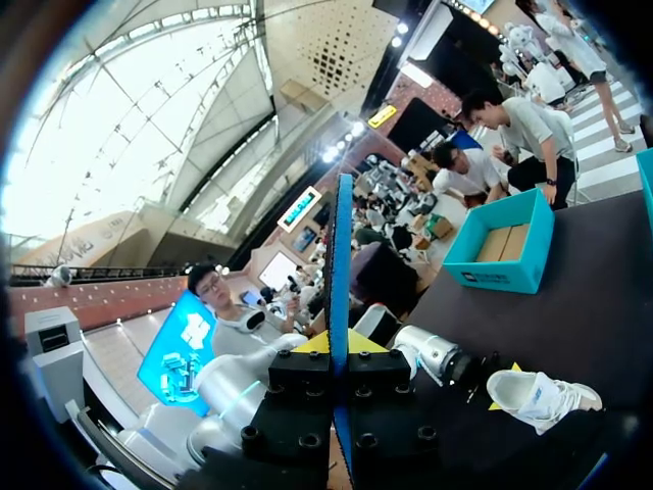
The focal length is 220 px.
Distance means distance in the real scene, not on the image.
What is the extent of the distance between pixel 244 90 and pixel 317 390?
6.04 m

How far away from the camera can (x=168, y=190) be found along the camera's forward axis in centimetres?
385.1

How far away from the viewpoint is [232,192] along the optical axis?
5.97 m

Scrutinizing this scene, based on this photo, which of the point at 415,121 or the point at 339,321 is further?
the point at 415,121

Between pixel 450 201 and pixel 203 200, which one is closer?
pixel 450 201

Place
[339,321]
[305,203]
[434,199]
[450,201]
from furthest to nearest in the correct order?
[305,203]
[434,199]
[450,201]
[339,321]

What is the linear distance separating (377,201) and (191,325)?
4.94m

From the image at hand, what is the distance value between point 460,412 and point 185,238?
6668 mm

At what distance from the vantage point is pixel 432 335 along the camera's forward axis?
516mm

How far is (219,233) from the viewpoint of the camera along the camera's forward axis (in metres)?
6.41

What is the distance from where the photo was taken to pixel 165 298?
2.95m

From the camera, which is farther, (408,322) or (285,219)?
(285,219)

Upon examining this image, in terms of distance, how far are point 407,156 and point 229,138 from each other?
4876 millimetres

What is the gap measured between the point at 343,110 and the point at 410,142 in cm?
238.8

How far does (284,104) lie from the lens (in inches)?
211.03

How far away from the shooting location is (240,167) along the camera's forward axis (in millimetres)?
5649

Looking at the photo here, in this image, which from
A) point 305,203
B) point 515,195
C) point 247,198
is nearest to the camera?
point 515,195

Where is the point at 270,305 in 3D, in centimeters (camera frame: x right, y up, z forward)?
(-103.5, -80.8, 300.1)

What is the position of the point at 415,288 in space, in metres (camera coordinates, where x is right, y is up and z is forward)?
(0.801, -0.397, 2.176)

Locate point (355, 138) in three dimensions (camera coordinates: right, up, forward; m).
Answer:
(0.485, 3.687, 6.335)

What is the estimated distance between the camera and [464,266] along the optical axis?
62.1cm

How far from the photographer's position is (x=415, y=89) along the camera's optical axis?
16.414 feet

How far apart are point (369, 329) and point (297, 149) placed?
622.0cm
